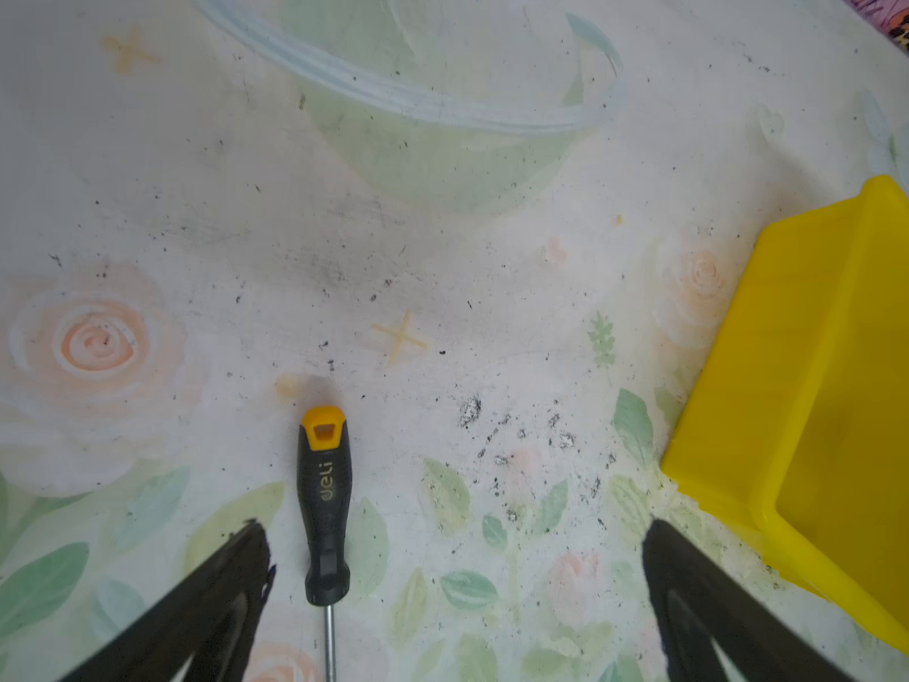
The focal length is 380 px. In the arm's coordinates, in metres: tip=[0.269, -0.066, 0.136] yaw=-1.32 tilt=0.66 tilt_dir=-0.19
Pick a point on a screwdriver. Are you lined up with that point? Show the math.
Screwdriver: at (324, 501)
Where the gripper would land, going straight down: (389, 458)
Error right in the picture ≈ -0.033 m
Error up in the picture ≈ -0.013 m
Picture right, in the arm's axes = (cos(yaw), sin(yaw)) = (cos(-1.32), sin(-1.32)) = (0.248, -0.969)
Picture up, in the arm's axes = (-sin(yaw), cos(yaw)) = (0.969, 0.248)
Move = error right × picture right + error up × picture up = -0.033 × (0.248, -0.969) + (-0.013) × (0.969, 0.248) = (-0.021, 0.029) m
New position = tip + move = (0.269, -0.066) + (-0.021, 0.029) = (0.248, -0.037) m
Length of the move = √((-0.021)² + 0.029²) = 0.036 m
Lined up (within 0.02 m)? 0.036 ≥ 0.02, so no
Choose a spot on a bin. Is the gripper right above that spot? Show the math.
Bin: at (871, 384)
Where the gripper would land, going straight down: (389, 458)
Error right in the picture ≈ 0.426 m
Error up in the picture ≈ 0.035 m
Picture right, in the arm's axes = (cos(yaw), sin(yaw)) = (cos(-1.32), sin(-1.32)) = (0.248, -0.969)
Picture up, in the arm's axes = (-sin(yaw), cos(yaw)) = (0.969, 0.248)
Move = error right × picture right + error up × picture up = 0.426 × (0.248, -0.969) + 0.035 × (0.969, 0.248) = (0.140, -0.404) m
New position = tip + move = (0.269, -0.066) + (0.140, -0.404) = (0.409, -0.470) m
Length of the move = √(0.140² + (-0.404)²) = 0.428 m
Lined up (within 0.02 m)? 0.428 ≥ 0.02, so no
